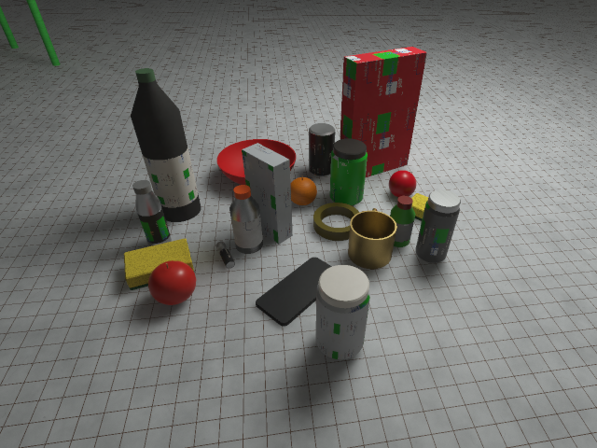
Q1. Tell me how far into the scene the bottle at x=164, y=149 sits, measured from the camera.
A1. 77.7 centimeters

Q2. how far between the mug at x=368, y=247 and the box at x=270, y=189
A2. 21.6 centimeters

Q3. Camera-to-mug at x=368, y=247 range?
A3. 72.4 centimeters

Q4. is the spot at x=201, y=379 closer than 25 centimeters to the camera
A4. No

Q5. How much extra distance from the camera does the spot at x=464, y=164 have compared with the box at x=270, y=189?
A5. 31.4 centimeters

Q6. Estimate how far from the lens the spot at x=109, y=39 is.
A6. 204.4 centimeters

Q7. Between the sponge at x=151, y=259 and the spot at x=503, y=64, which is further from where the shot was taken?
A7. The spot at x=503, y=64

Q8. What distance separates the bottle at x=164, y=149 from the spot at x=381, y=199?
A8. 49.4 centimeters

